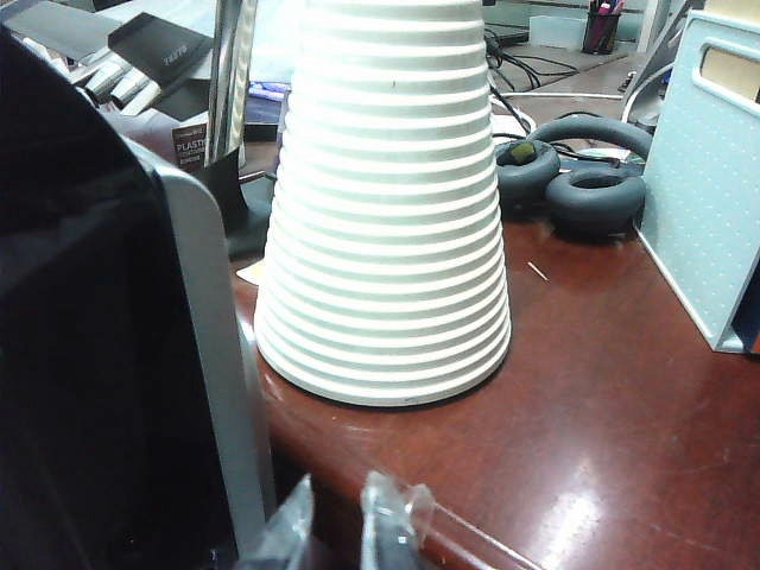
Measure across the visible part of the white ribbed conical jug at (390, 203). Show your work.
True size ≈ 12.1 cm
Edge pixels: (274, 203), (498, 203)
Size in the image = 498 - 274 = 224 px
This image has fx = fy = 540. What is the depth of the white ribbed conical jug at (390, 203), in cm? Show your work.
Distance = focal length · true size / size in the image = 540 · 12.1 / 224 = 29.2 cm
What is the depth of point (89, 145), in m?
0.138
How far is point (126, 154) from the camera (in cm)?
14.3
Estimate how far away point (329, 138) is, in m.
0.253
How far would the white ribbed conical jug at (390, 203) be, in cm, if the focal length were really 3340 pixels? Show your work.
Distance = focal length · true size / size in the image = 3340 · 12.1 / 224 = 180.4 cm
